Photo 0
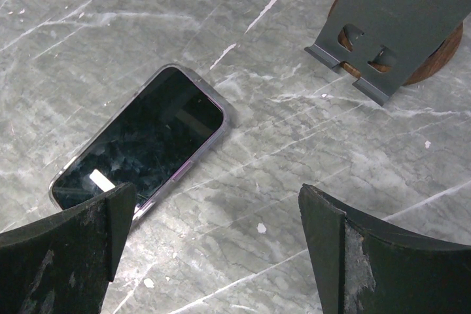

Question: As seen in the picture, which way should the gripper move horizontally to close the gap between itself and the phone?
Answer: Left

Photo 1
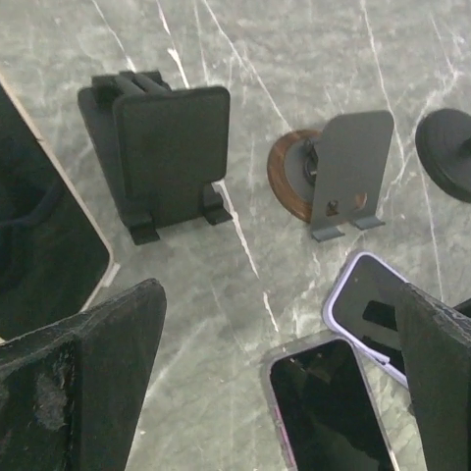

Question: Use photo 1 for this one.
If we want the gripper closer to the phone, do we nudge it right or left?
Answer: Right

